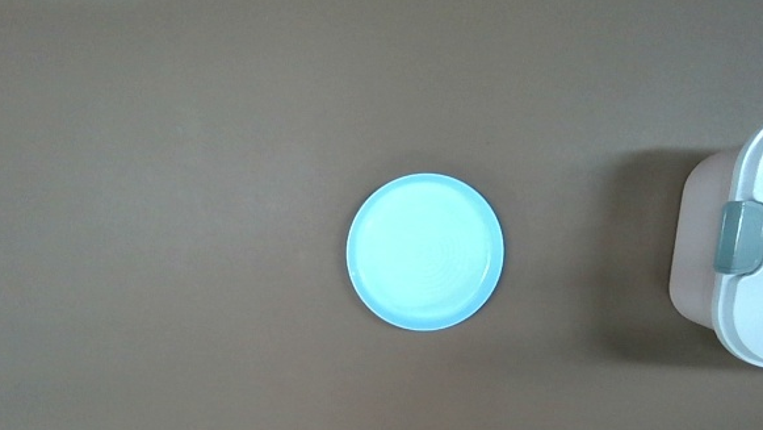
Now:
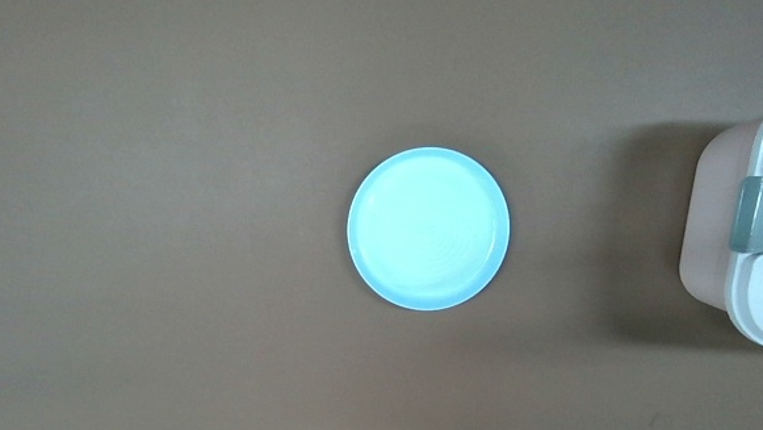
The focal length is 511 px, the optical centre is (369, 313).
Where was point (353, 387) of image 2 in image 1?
[353, 406]
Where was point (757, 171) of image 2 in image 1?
[737, 196]
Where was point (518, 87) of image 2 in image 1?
[509, 116]
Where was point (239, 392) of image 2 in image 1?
[240, 412]
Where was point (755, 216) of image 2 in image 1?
[737, 239]
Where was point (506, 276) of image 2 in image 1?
[501, 297]
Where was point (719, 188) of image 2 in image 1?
[703, 212]
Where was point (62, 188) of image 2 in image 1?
[70, 213]
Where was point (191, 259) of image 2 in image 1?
[194, 282]
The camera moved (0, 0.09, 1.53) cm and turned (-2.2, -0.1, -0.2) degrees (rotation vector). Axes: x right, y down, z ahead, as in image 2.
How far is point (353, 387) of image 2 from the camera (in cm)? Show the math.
Same point in image 1: (353, 406)
Lens distortion: small
Without the rotation = (353, 406) rotated by (2.2, 0.1, 0.2) degrees = (354, 386)
Shift in x = 354 − 353 = 1 px, too small to triangulate
Depth by eye ≈ 64.7 cm
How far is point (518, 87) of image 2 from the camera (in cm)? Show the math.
Same point in image 1: (509, 116)
Lens distortion: small
Without the rotation = (509, 116) rotated by (2.2, 0.1, 0.2) degrees = (513, 94)
Shift in y = 94 − 87 = 7 px, too small to triangulate
Depth by eye ≈ 56.4 cm
